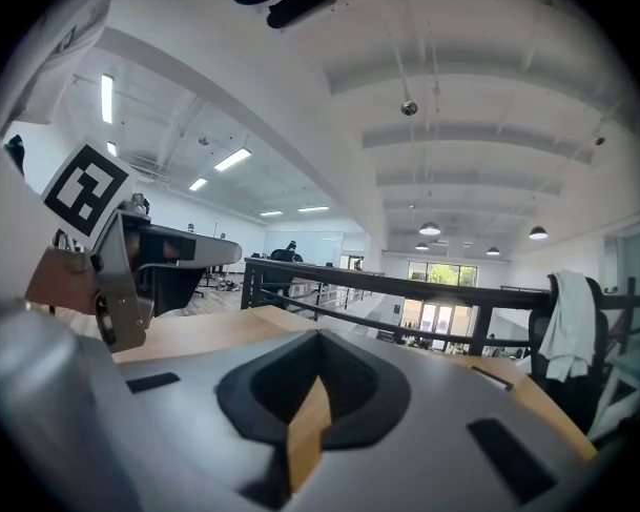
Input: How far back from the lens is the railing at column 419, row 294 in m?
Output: approximately 0.64m
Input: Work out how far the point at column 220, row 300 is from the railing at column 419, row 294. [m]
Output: approximately 3.46m
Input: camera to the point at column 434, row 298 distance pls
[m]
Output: approximately 0.61m
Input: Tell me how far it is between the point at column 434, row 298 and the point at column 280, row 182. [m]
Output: approximately 5.25m
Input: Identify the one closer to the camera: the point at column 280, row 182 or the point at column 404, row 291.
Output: the point at column 404, row 291
